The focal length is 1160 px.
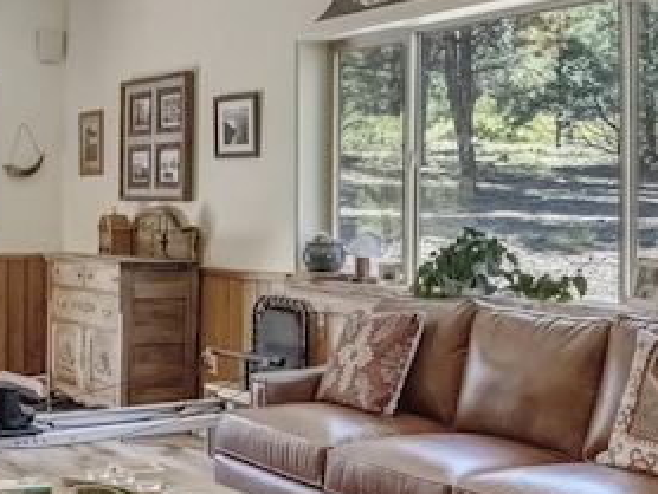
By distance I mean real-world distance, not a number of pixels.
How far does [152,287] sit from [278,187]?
1.02 metres

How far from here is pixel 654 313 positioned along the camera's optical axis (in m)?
4.19

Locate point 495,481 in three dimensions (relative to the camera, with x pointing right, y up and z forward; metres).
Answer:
(0.47, -0.67, 3.36)

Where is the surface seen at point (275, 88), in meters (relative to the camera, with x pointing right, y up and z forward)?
(-0.28, 0.82, 6.00)

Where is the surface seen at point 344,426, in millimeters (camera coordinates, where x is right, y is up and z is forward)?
(51, -638, 4153)

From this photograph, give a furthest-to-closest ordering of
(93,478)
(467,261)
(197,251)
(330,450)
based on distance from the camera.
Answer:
(197,251), (467,261), (330,450), (93,478)

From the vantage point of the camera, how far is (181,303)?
659 centimetres

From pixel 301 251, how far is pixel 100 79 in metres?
2.43

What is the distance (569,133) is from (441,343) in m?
1.05

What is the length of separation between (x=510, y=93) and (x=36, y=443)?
102 inches

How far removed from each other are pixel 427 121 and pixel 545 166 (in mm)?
766

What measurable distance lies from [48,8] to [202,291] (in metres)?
2.57

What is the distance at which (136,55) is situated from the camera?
717 centimetres

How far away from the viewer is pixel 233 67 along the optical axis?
20.7 feet

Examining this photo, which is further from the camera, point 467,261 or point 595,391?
point 467,261

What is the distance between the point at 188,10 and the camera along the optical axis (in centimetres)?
669

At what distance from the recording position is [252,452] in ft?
14.0

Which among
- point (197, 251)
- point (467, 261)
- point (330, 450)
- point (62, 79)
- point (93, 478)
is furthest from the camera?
point (62, 79)

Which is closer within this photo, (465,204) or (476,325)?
(476,325)

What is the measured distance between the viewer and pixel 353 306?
212 inches

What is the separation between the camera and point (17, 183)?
780 centimetres

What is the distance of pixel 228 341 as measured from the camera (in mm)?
6392
